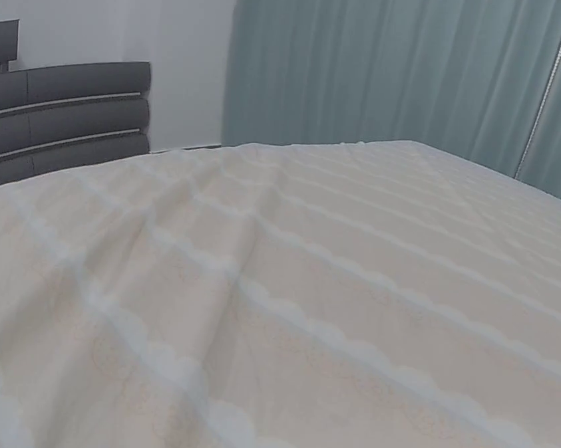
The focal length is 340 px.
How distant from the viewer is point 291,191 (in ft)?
1.355

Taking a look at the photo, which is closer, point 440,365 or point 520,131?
point 440,365

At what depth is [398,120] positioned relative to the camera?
55.39 inches

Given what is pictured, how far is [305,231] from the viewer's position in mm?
309

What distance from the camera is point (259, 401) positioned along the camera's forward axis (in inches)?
5.55

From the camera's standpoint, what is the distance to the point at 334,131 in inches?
65.42

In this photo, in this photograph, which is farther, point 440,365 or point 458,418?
point 440,365

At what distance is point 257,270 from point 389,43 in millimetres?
1440

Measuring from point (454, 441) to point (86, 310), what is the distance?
208mm

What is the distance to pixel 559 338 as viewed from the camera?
190 mm

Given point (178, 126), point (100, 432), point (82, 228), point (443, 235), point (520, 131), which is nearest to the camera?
point (100, 432)

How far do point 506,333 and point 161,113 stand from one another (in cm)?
200.5

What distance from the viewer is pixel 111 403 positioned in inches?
5.31

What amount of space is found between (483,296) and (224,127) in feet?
6.927

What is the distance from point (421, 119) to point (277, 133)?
82.5 centimetres

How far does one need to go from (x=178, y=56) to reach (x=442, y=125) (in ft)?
4.513

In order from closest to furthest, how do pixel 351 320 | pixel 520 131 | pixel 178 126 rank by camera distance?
pixel 351 320 < pixel 520 131 < pixel 178 126

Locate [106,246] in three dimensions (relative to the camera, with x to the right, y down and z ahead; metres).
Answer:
(-0.130, 0.012, 0.259)

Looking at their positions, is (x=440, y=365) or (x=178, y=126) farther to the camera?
(x=178, y=126)

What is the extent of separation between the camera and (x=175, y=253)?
0.839ft

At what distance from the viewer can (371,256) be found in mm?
278

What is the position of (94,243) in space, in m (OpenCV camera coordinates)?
(-0.142, 0.009, 0.262)

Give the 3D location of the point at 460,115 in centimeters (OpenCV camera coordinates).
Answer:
(65.4, -44.9, 121.4)
